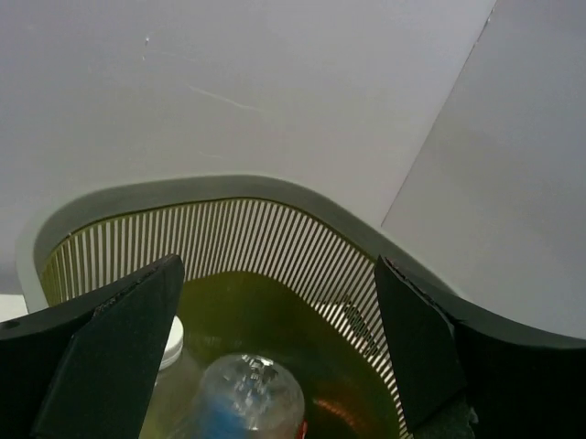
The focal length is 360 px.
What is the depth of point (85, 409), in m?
0.081
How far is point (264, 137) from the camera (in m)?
0.493
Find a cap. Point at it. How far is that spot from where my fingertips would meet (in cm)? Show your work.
Where the fingertips would meet: at (278, 264), depth ≈ 14.9 cm
Cap: at (174, 347), depth ≈ 23.9 cm
Ahead = object depth - fingertip depth = 23.9 - 14.9 = 9.0 cm
Right of the fingertips ≈ -7.3 cm
Down from the fingertips ≈ 6.5 cm
Total distance = sqrt(ahead^2 + right^2 + down^2) = sqrt(9.0^2 + (-7.3)^2 + 6.5^2) = 13.3 cm
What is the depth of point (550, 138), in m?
0.389
